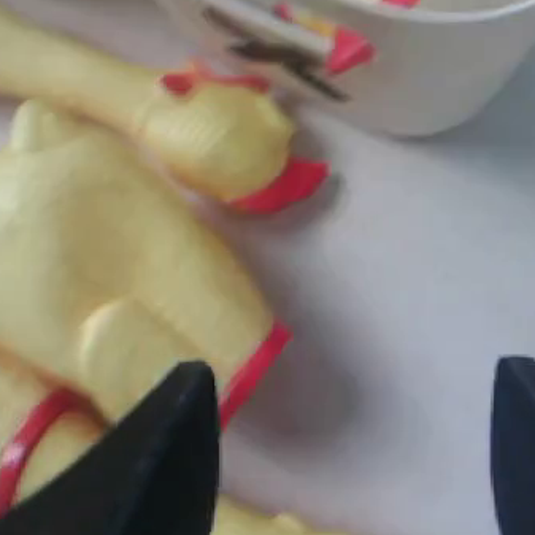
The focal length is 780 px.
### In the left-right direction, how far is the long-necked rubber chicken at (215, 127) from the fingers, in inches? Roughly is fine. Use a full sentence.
Relative to the jaws, the side-to-side position of the long-necked rubber chicken at (215, 127) is 2 inches left.

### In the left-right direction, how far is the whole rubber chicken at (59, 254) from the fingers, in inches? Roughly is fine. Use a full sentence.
Relative to the jaws, the side-to-side position of the whole rubber chicken at (59, 254) is 4 inches left.

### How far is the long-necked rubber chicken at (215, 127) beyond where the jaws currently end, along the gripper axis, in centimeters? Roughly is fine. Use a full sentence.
The fingertips would draw level with the long-necked rubber chicken at (215, 127) after a forward move of 19 centimeters.

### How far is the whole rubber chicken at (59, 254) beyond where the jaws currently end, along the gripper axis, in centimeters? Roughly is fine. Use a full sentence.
Looking down the gripper's axis, the fingertips are behind the whole rubber chicken at (59, 254) by 12 centimeters.

